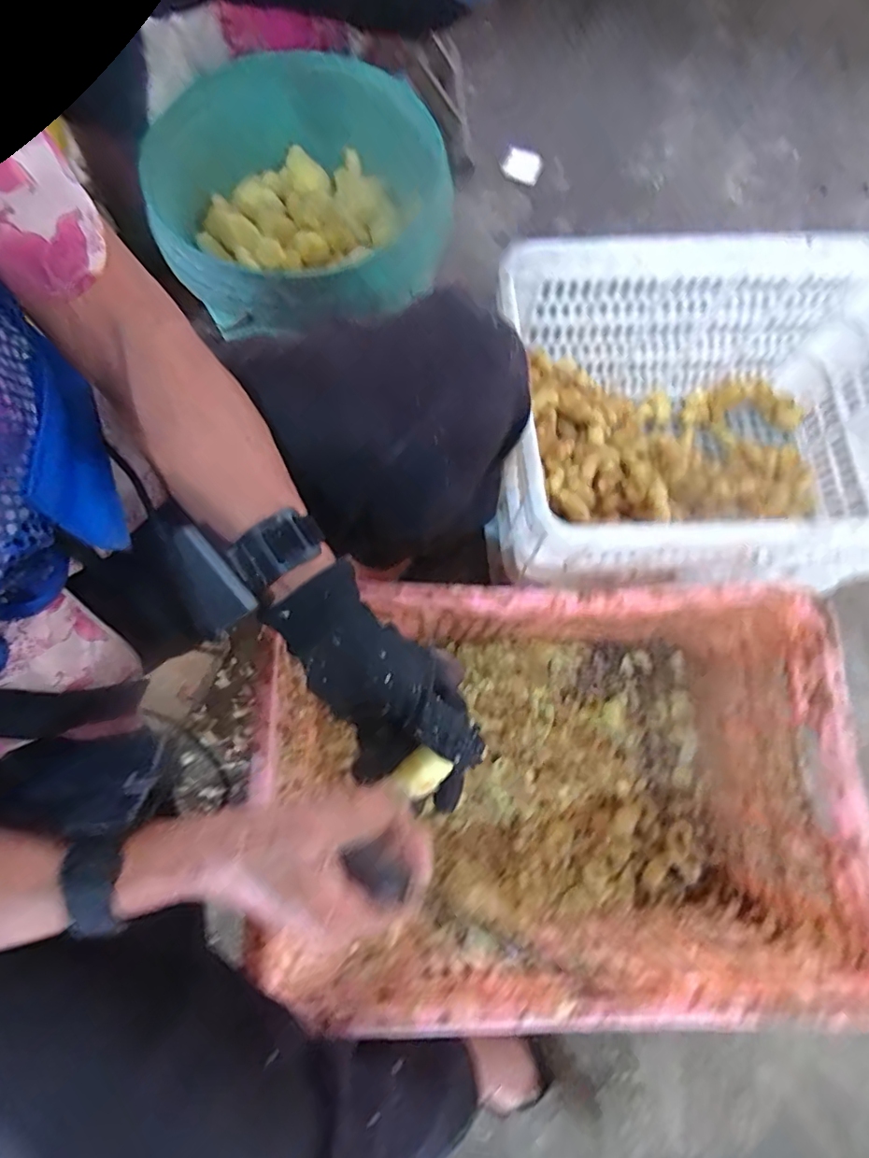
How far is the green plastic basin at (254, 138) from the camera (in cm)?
60.6
